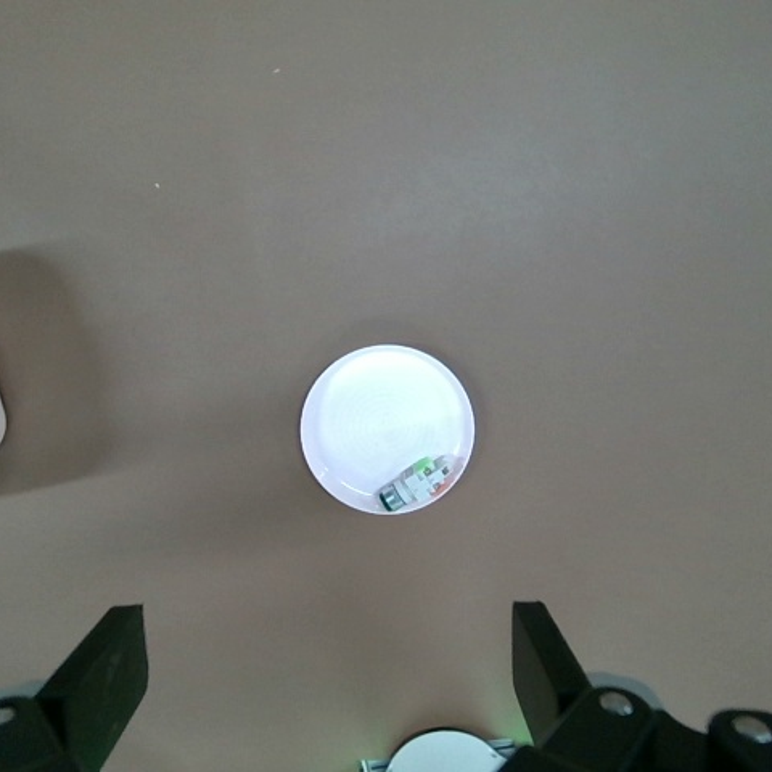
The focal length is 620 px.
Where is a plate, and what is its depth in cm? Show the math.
Pixel: (386, 409)
Edge pixels: (301, 429), (473, 429)
Apparent size = 473 - 301 = 172 px
Actual size ≈ 18.3 cm
Distance from the camera = focal length * actual size / apparent size = 620 * 18.3 / 172 = 66.0 cm
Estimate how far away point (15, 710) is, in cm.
10.6
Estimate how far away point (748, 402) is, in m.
0.666
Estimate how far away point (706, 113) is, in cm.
61.7
